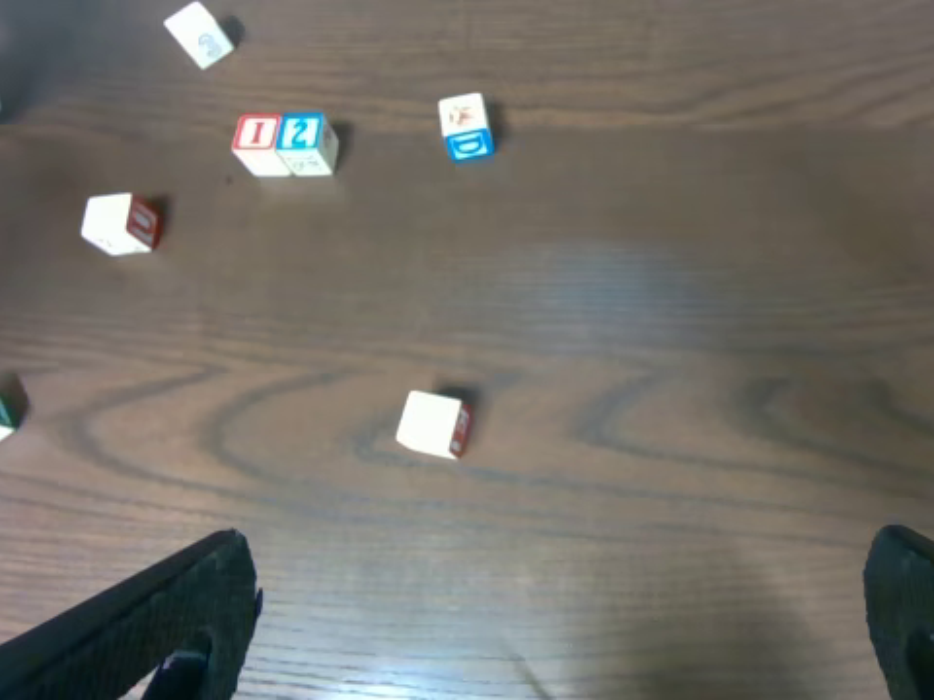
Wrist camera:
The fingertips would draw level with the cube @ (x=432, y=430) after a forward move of twenty-three centimetres.
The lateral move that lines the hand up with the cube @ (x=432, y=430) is seven centimetres to the left.
